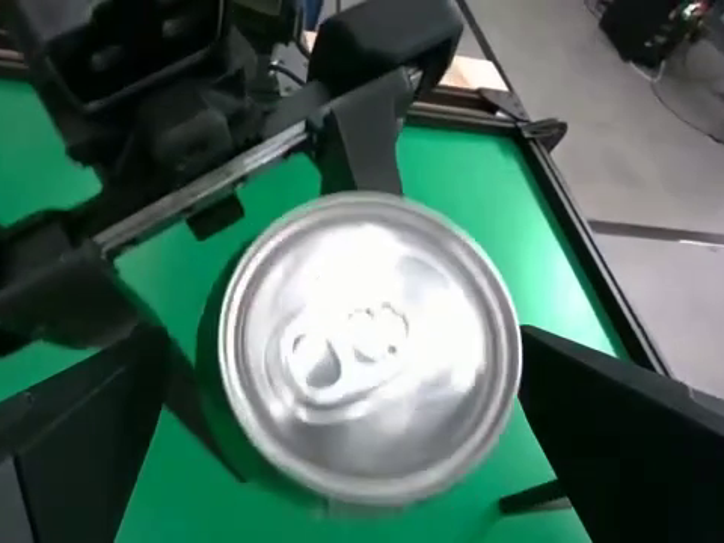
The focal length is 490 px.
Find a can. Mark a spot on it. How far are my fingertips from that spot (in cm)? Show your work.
Where the fingertips would meet: at (350, 349), depth ≈ 10.9 cm
Can: at (368, 341), depth ≈ 9.3 cm
Forward = object depth − fingertip depth = 9.3 − 10.9 = -1.6 cm
Right of the fingertips ≈ 0.2 cm
Down from the fingertips ≈ -0.4 cm
Total distance = √(forward² + right² + down²) = √((-1.6)² + 0.2² + (-0.4)²) = 1.7 cm
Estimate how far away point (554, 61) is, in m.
2.67
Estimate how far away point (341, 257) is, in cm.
9.8
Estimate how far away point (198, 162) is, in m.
0.14
